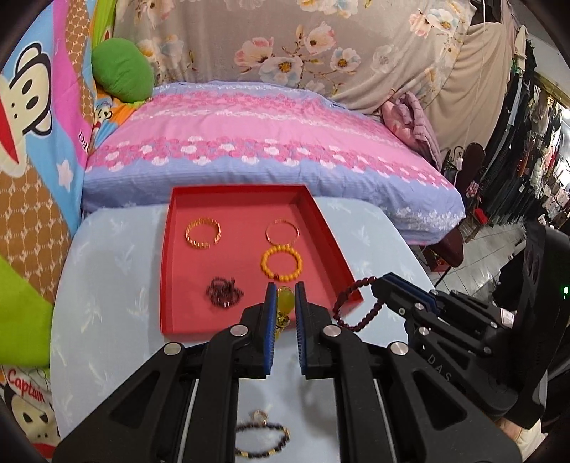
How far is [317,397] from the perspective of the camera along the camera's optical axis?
20.5cm

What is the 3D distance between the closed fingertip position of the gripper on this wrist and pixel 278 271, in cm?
19.2

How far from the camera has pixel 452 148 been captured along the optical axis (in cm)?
106.3

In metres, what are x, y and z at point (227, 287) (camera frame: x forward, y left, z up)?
(0.274, 0.075, -0.073)

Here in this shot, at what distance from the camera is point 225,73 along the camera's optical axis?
0.85 meters

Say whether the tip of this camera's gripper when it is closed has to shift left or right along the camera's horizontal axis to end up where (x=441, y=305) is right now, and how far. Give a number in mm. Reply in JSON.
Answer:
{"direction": "right", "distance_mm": 124}

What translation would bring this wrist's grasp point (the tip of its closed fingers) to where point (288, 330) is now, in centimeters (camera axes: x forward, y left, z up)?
(13.0, -0.5, -9.2)

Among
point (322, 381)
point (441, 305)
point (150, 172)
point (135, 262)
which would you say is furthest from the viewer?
point (150, 172)

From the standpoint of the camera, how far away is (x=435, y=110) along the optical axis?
96.9 centimetres

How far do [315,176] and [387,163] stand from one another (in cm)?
34.7

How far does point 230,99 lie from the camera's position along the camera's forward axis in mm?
745

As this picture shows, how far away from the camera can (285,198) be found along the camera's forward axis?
1.362 feet

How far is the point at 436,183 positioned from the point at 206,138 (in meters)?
0.82

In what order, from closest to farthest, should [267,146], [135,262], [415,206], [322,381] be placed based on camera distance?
[322,381] < [135,262] < [267,146] < [415,206]

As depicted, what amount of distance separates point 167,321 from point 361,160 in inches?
24.31

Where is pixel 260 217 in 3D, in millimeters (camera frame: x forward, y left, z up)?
(388, 44, 25)

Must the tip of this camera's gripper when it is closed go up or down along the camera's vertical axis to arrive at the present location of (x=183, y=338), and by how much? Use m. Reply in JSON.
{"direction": "down", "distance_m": 0.082}

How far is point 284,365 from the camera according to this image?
0.23 metres

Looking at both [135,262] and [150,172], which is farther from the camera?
[150,172]

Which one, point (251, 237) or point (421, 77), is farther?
point (421, 77)

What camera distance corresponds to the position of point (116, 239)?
0.29 meters

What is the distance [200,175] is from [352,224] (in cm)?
31.8

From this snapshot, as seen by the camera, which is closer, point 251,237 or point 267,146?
point 251,237

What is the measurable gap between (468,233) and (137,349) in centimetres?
299.1

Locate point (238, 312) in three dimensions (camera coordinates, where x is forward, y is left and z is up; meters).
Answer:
(0.265, 0.060, -0.104)

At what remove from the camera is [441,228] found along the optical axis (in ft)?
2.07

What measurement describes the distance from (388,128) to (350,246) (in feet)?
3.41
